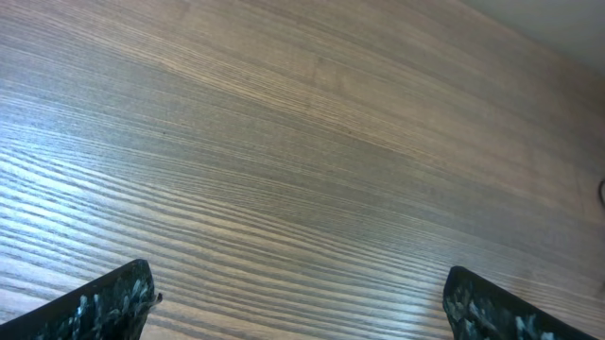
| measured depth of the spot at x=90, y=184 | 24.9 cm |
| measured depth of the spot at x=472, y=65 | 51.3 cm |
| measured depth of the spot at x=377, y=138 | 37.8 cm |
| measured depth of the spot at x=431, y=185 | 38.2 cm |
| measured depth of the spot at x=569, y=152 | 52.6 cm |
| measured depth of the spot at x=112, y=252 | 23.8 cm |
